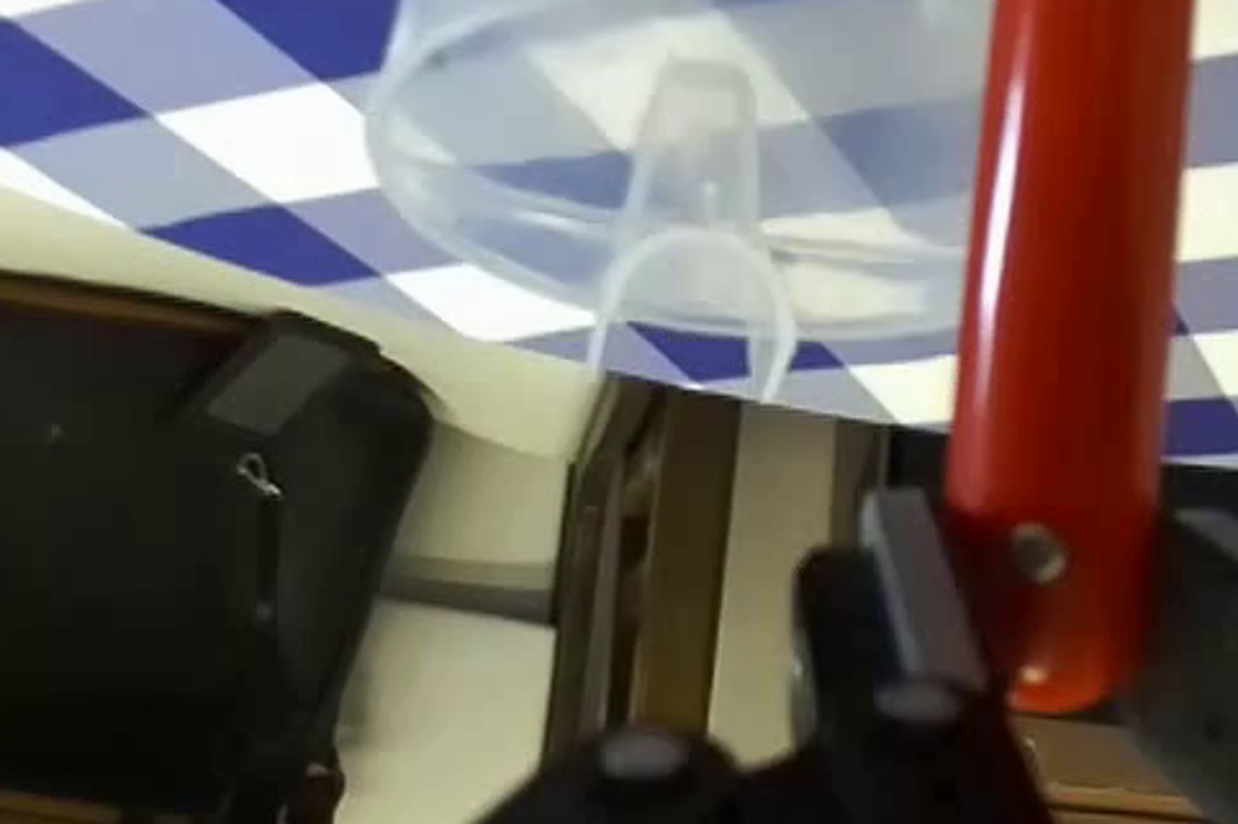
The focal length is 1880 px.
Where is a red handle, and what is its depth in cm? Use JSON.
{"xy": [1069, 291], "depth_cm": 15.4}
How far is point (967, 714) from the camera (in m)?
0.125
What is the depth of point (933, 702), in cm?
12.8
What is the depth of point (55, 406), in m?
1.016
